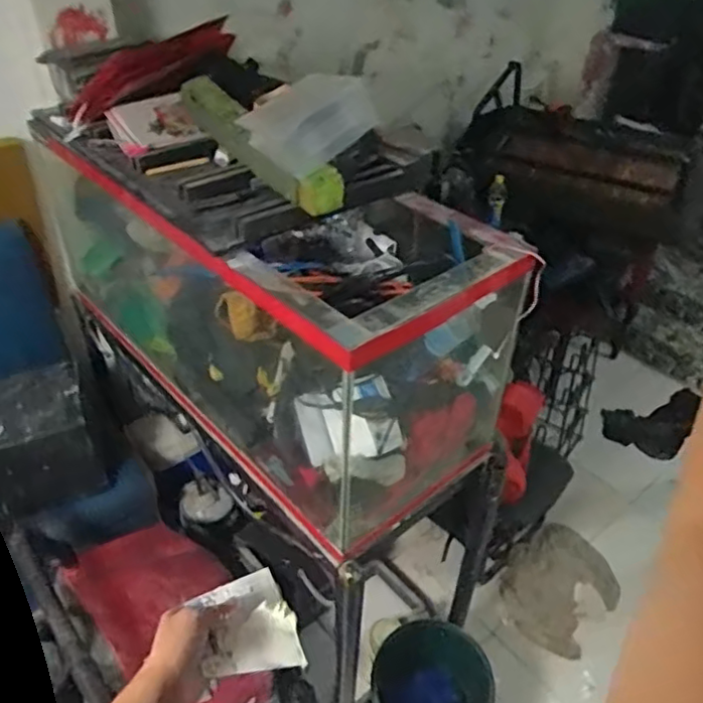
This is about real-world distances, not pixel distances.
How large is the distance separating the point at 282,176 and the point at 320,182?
4.93 inches

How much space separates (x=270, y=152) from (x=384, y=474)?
2.204 ft

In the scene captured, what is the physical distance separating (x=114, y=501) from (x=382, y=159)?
135.8 cm

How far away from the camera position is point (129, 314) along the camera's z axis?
6.996ft

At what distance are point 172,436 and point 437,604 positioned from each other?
114.9cm

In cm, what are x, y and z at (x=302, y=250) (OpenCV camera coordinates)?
(-11.3, -23.4, 146.3)

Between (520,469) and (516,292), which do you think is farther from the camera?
(520,469)

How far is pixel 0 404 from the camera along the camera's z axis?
1969 millimetres

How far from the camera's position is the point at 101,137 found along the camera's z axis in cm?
157.7

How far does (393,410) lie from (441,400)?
0.517ft

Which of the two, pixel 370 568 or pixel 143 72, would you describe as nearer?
pixel 143 72

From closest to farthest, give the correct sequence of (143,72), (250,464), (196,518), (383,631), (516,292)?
(516,292)
(250,464)
(143,72)
(383,631)
(196,518)

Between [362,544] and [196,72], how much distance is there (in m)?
1.242

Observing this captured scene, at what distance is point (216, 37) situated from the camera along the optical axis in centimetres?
154.3

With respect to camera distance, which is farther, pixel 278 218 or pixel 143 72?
pixel 143 72

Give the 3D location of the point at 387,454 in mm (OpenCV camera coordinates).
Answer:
(68, 195, 1197)

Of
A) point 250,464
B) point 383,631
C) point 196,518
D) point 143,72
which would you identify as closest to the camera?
point 250,464

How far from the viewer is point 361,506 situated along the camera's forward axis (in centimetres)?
125.3

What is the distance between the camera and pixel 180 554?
6.340ft

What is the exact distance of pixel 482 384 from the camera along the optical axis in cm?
134.7

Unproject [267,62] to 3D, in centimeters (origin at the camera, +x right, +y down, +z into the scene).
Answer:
(-35.9, -123.0, 269.5)

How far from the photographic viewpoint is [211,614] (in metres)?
0.638

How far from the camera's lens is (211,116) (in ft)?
5.181
